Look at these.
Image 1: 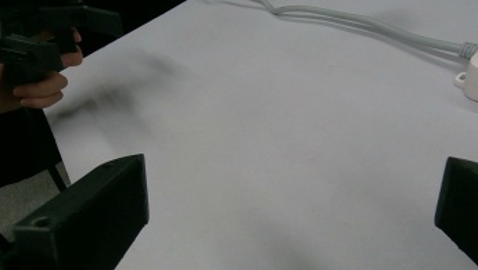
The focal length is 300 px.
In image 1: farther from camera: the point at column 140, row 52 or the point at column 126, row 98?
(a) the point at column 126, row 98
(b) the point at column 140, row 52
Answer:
(b)
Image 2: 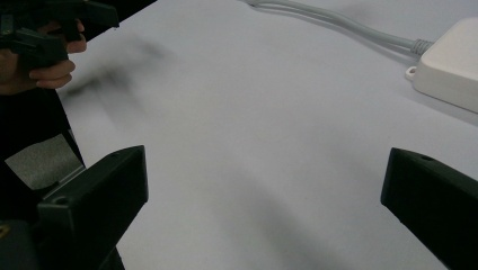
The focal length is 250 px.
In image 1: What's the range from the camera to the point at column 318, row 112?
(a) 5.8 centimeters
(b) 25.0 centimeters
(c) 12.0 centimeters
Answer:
(b)
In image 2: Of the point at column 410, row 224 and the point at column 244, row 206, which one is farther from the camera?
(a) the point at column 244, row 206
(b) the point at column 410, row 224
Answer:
(a)
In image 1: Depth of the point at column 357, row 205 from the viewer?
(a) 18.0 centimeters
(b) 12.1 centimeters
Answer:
(a)
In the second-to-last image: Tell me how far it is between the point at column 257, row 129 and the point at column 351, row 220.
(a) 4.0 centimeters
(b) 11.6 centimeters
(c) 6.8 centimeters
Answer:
(b)
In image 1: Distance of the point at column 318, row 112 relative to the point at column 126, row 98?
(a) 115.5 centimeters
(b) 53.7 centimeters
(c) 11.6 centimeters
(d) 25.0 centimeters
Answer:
(d)
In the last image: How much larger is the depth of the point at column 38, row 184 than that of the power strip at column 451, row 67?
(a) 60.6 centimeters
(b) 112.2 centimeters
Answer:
(b)
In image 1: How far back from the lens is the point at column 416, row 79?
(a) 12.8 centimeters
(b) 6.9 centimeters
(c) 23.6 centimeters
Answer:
(c)
